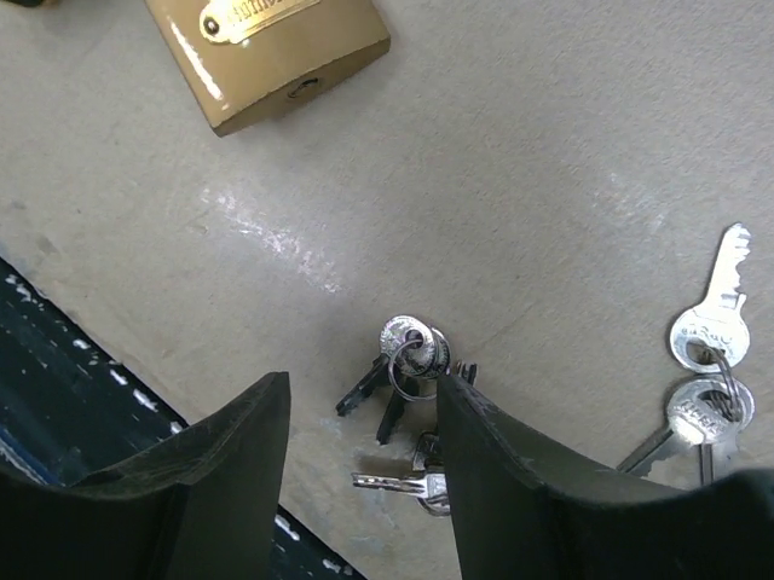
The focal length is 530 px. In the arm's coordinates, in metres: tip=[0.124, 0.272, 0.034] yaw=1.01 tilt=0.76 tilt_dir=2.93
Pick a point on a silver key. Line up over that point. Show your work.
Silver key: at (709, 325)
Spot straight below the gripper: (384, 370)
Offset right in the image ≈ 0.091 m
Offset up in the image ≈ 0.019 m
Image right, in the arm's axes = (cos(yaw), sin(yaw)) = (cos(1.01), sin(1.01)) = (0.532, 0.847)
Image up, in the arm's axes = (-sin(yaw), cos(yaw)) = (-0.847, 0.532)
Move = offset right × image right + offset up × image up = 0.091 × (0.532, 0.847) + 0.019 × (-0.847, 0.532) = (0.032, 0.087) m
Target = tip + move = (0.124, 0.272) + (0.032, 0.087) = (0.156, 0.359) m
Length of the move = √(0.032² + 0.087²) = 0.093 m
Lined up already (within 0.02 m)? 0.093 ≥ 0.02, so no
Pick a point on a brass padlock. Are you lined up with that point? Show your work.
Brass padlock: at (263, 51)
Spot straight below the gripper: (384, 370)
Offset right in the image ≈ -0.026 m
Offset up in the image ≈ 0.092 m
Image right, in the arm's axes = (cos(yaw), sin(yaw)) = (cos(1.01), sin(1.01)) = (0.532, 0.847)
Image up, in the arm's axes = (-sin(yaw), cos(yaw)) = (-0.847, 0.532)
Move = offset right × image right + offset up × image up = -0.026 × (0.532, 0.847) + 0.092 × (-0.847, 0.532) = (-0.092, 0.027) m
Target = tip + move = (0.124, 0.272) + (-0.092, 0.027) = (0.032, 0.299) m
Length of the move = √((-0.092)² + 0.027²) = 0.096 m
Lined up (within 0.02 m)? 0.096 ≥ 0.02, so no
